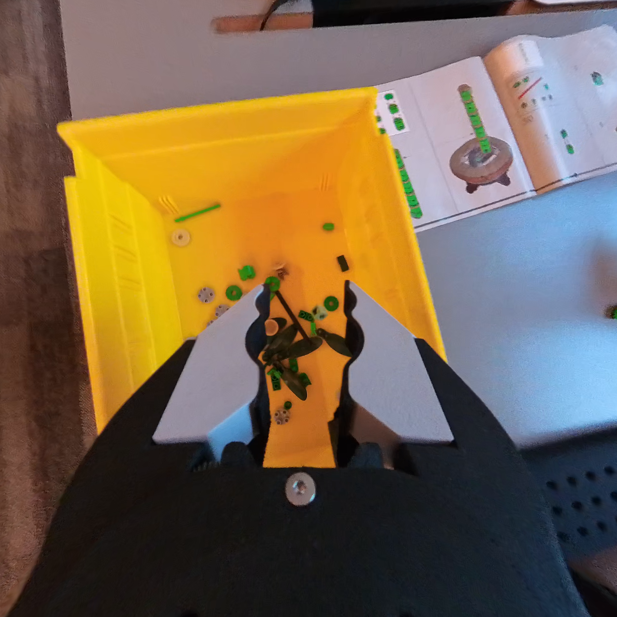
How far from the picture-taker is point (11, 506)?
86.8cm

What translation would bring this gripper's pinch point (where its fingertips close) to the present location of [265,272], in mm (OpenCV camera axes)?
(-43, -22, 112)

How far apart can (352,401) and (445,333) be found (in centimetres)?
24.8

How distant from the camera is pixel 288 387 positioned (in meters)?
0.256

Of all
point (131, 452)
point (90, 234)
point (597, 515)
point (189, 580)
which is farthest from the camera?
point (597, 515)

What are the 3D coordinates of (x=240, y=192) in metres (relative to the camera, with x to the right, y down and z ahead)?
(-0.067, -0.114, 0.255)

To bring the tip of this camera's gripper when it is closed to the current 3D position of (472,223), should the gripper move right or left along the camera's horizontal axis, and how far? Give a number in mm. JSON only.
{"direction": "right", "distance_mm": 185}

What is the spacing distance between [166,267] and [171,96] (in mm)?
190

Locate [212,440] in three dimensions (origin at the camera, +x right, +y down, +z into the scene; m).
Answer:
(-0.023, 0.032, 0.063)

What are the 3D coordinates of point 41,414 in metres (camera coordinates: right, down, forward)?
(-0.926, 0.368, 0.897)

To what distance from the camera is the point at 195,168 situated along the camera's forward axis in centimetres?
21.3

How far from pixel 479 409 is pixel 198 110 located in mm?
221

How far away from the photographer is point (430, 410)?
69 millimetres

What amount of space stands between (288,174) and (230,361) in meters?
0.215

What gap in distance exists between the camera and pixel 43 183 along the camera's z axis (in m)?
0.956

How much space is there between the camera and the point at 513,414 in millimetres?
276

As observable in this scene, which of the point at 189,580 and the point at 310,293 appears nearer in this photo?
the point at 189,580

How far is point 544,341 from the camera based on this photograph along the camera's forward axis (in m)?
0.286

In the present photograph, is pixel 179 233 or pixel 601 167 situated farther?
pixel 601 167

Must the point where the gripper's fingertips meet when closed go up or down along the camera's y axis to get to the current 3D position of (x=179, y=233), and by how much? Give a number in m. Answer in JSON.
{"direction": "up", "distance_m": 0.061}

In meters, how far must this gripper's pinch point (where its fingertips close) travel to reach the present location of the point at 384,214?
0.094

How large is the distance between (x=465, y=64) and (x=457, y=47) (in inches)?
1.22

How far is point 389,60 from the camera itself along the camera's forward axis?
0.989 ft

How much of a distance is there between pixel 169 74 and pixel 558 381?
538 millimetres

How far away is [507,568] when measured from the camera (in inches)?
1.60

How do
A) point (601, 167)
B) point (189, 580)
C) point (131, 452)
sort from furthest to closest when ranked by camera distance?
point (601, 167), point (131, 452), point (189, 580)

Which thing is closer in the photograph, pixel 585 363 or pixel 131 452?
pixel 131 452
